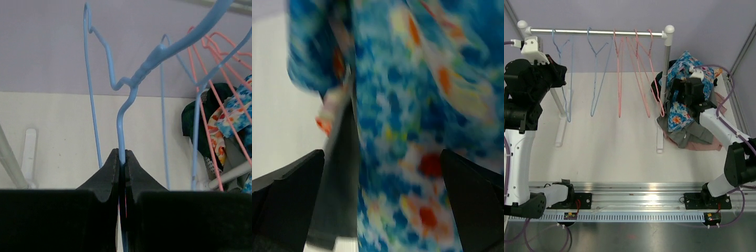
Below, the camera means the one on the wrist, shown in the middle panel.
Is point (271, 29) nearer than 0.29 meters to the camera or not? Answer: no
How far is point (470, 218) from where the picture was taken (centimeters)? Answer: 9.9 centimeters
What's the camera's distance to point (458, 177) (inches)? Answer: 4.5 inches
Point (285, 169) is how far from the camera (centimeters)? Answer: 10.5 centimeters
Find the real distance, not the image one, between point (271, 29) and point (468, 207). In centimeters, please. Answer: 52.1 centimeters
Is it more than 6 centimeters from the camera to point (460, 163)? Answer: yes
